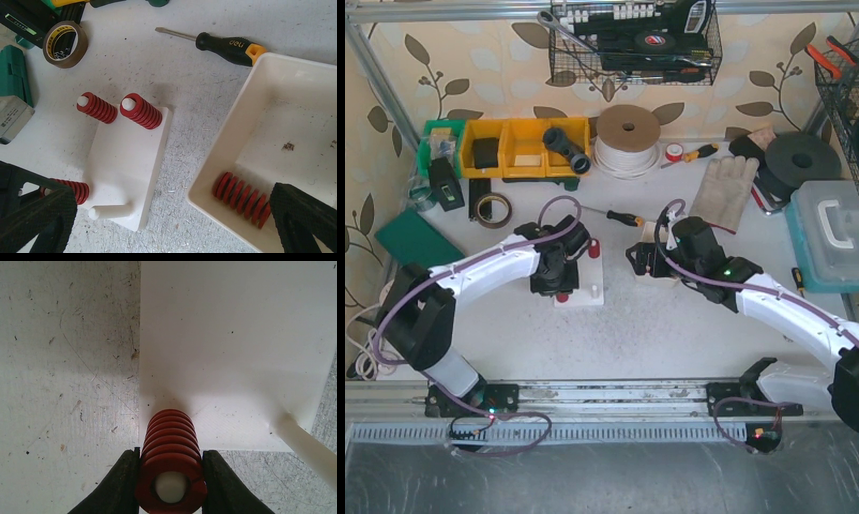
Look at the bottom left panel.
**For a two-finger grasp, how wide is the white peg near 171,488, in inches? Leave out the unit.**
0.5

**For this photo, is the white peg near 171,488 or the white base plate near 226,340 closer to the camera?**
white peg

